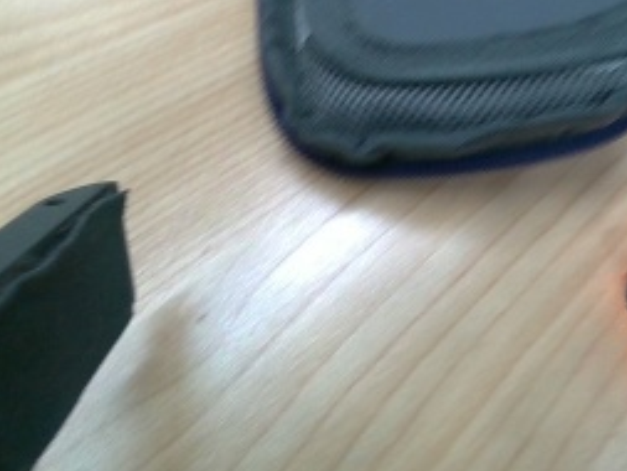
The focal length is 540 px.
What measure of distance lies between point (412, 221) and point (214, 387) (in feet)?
0.193

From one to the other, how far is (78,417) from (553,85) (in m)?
0.124

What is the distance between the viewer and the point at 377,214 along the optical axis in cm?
13.1

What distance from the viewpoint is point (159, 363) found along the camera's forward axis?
0.116 m

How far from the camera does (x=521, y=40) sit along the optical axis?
12.3cm

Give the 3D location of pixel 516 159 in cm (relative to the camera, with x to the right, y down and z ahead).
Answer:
(4.7, -1.8, 12.2)

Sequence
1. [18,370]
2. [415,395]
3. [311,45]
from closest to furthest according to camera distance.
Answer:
[18,370]
[415,395]
[311,45]

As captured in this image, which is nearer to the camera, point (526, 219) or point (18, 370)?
point (18, 370)

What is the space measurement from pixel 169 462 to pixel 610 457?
0.296ft

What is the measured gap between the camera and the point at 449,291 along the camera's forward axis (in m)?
0.124

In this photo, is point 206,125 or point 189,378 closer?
point 189,378

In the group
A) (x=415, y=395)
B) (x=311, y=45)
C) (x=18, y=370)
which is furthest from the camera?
(x=311, y=45)

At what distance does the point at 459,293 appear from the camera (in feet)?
0.405

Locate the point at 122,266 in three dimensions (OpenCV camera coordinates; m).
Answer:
(-0.030, 0.005, 0.088)

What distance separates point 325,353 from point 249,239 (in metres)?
0.032

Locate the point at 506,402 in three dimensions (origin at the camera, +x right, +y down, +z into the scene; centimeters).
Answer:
(4.2, 3.6, 11.4)

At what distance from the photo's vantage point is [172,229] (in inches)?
5.02

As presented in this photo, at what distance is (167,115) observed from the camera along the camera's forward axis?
140 millimetres

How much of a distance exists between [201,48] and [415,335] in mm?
96

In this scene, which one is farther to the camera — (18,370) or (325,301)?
(325,301)

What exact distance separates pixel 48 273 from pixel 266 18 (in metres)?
0.098

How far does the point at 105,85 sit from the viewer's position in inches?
5.62

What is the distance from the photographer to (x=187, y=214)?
12.9 cm
